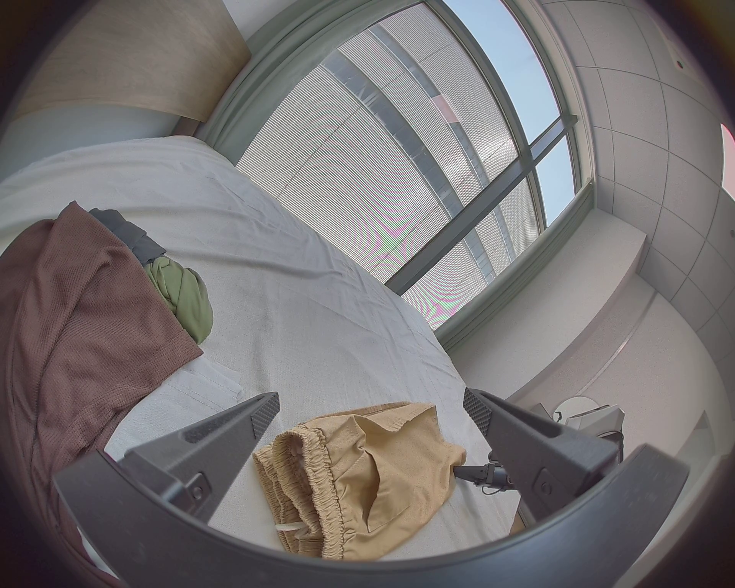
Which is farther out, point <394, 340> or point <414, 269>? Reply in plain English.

The more distant is point <414, 269>.

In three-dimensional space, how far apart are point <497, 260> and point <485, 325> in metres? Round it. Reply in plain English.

0.7 meters

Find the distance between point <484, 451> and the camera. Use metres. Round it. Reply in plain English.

Roughly 0.6 meters from the viewpoint.

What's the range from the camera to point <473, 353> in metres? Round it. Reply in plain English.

I'd estimate 1.9 meters.

